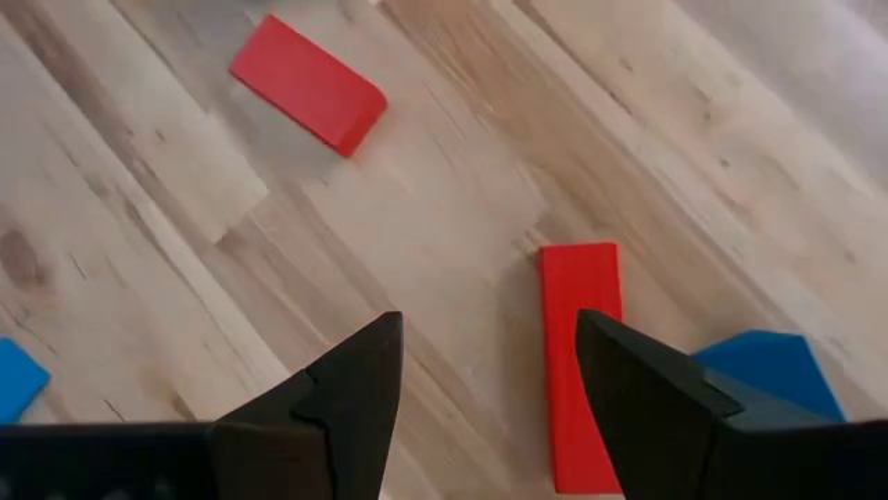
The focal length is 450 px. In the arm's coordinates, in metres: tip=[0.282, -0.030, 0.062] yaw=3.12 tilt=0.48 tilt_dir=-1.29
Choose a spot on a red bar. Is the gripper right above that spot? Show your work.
Red bar: pixel (562, 359)
Where the gripper would land: (508, 315)
Error right in the image: about 0.019 m
Error up in the image: about -0.015 m
Image right, in the arm's axes = (cos(yaw), sin(yaw)) = (cos(3.12), sin(3.12)) = (-1.000, 0.022)
Image up, in the arm's axes = (-sin(yaw), cos(yaw)) = (-0.022, -1.000)
Move = error right * image right + error up * image up = 0.019 * (-1.000, 0.022) + (-0.015) * (-0.022, -1.000) = (-0.019, 0.015) m
New position = tip + move = (0.282, -0.030) + (-0.019, 0.015) = (0.263, -0.015) m
Distance to move = sqrt((-0.019)^2 + 0.015^2) = 0.024 m
Lined up (within 0.02 m)? 0.024 >= 0.02, so no
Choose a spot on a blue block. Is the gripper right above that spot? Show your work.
Blue block: pixel (770, 370)
Where the gripper would land: (508, 315)
Error right in the image: about 0.089 m
Error up in the image: about -0.017 m
Image right, in the arm's axes = (cos(yaw), sin(yaw)) = (cos(3.12), sin(3.12)) = (-1.000, 0.022)
Image up, in the arm's axes = (-sin(yaw), cos(yaw)) = (-0.022, -1.000)
Move = error right * image right + error up * image up = 0.089 * (-1.000, 0.022) + (-0.017) * (-0.022, -1.000) = (-0.089, 0.019) m
New position = tip + move = (0.282, -0.030) + (-0.089, 0.019) = (0.193, -0.011) m
Distance to move = sqrt((-0.089)^2 + 0.019^2) = 0.091 m
Lined up (within 0.02 m)? 0.091 >= 0.02, so no
